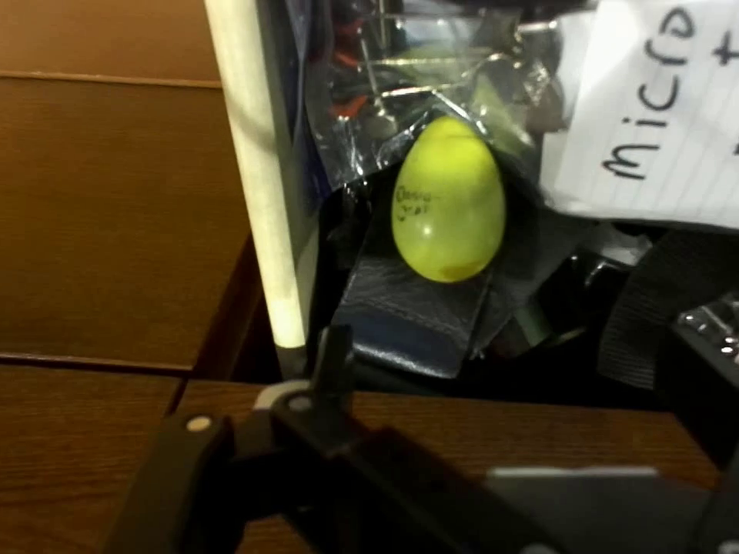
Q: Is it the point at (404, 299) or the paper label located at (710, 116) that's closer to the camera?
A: Closer: the paper label located at (710, 116)
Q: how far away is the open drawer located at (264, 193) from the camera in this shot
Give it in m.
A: Estimated at 0.171 metres.
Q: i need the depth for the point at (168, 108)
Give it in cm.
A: I'd say 33.7 centimetres.
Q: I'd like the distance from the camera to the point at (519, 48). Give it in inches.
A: I'd say 5.8 inches.
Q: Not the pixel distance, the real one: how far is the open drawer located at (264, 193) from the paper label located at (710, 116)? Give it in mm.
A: 127 millimetres
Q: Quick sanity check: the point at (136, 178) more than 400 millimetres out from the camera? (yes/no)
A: No.
